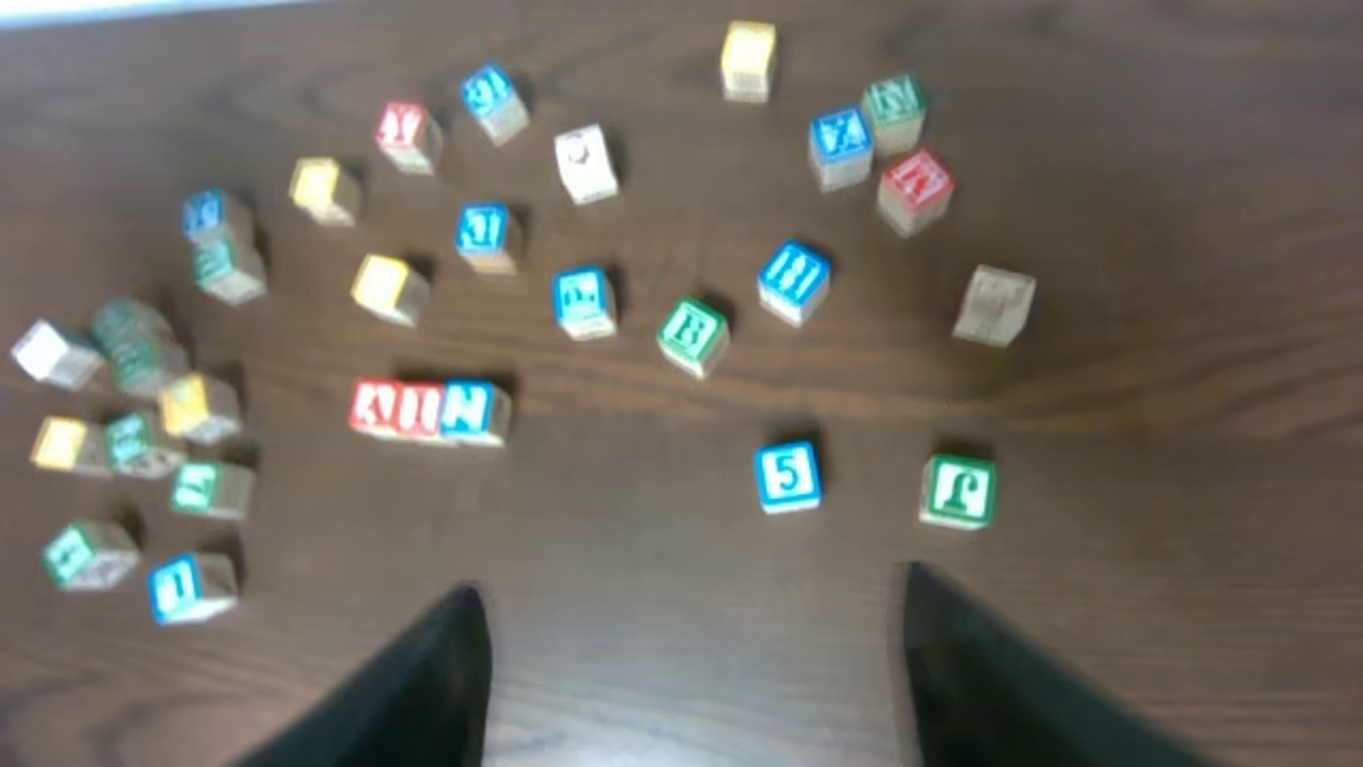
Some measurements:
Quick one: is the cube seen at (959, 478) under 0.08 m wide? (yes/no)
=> yes
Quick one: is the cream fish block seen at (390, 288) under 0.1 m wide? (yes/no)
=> yes
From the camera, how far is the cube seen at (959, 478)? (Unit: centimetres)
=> 34.2 cm
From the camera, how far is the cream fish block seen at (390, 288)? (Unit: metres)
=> 0.435 m
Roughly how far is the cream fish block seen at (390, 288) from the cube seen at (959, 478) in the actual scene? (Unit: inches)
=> 13.8 in
